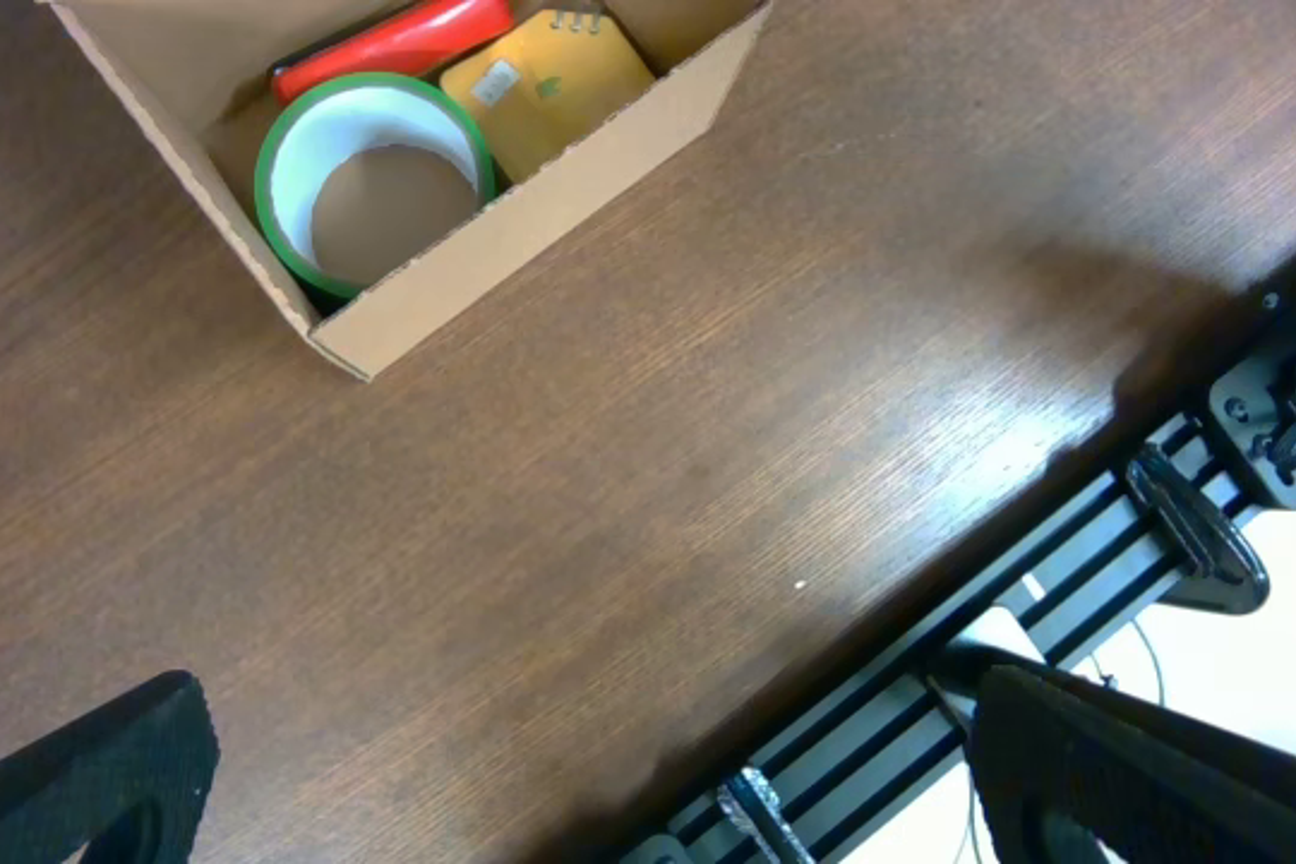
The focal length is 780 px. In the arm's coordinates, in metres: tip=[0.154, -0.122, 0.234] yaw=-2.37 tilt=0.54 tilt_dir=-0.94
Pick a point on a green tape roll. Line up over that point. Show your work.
Green tape roll: pixel (373, 109)
Spot straight below the gripper: (552, 551)
Offset right in the picture ≈ -0.075 m
Offset up in the picture ≈ 0.179 m
Picture right, in the arm's axes = (cos(yaw), sin(yaw)) = (cos(-2.37), sin(-2.37)) = (-0.717, -0.697)
Picture up, in the arm's axes = (-sin(yaw), cos(yaw)) = (0.697, -0.717)
Move = offset right · picture right + offset up · picture up = -0.075 · (-0.717, -0.697) + 0.179 · (0.697, -0.717) = (0.179, -0.076) m
Target = tip + move = (0.154, -0.122) + (0.179, -0.076) = (0.333, -0.198) m
Distance to move = √(0.179² + (-0.076)²) = 0.194 m
Lined up already (within 0.02 m)? 0.194 ≥ 0.02, so no
